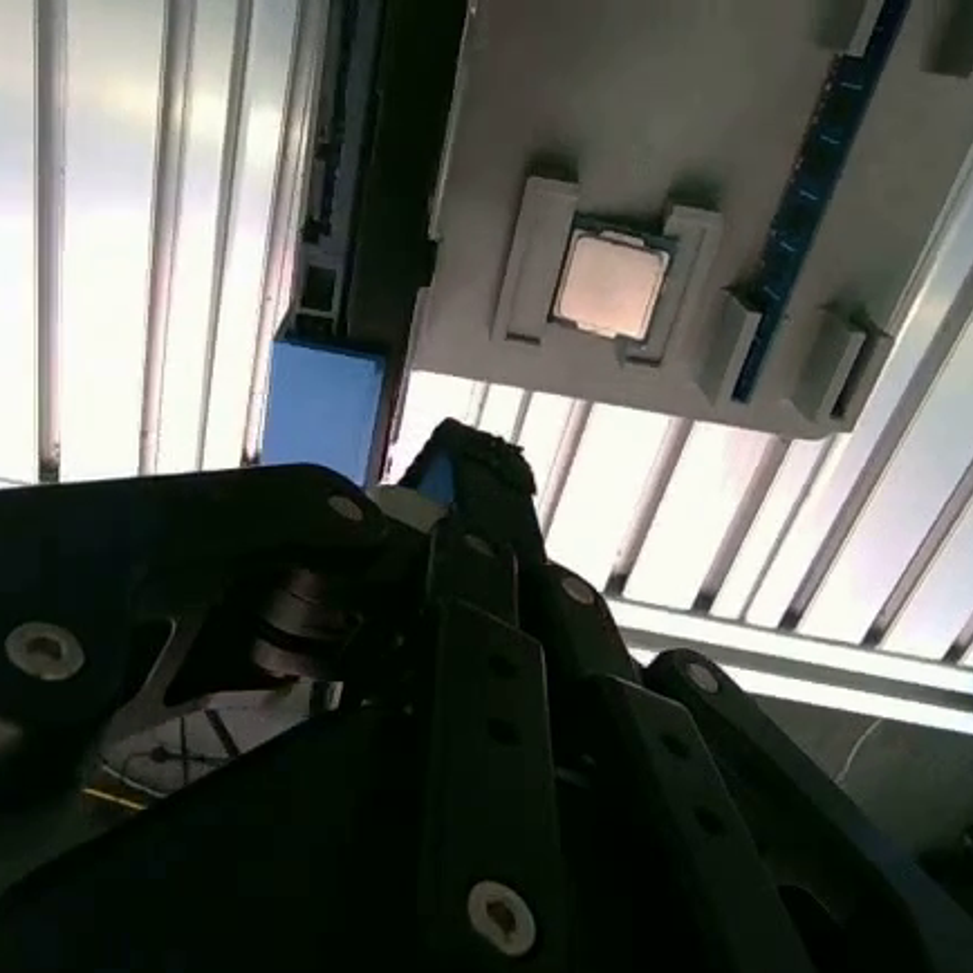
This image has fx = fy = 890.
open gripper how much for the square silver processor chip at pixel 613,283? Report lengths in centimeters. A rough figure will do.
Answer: roughly 3 centimeters
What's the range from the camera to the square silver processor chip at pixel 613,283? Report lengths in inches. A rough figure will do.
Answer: roughly 12 inches
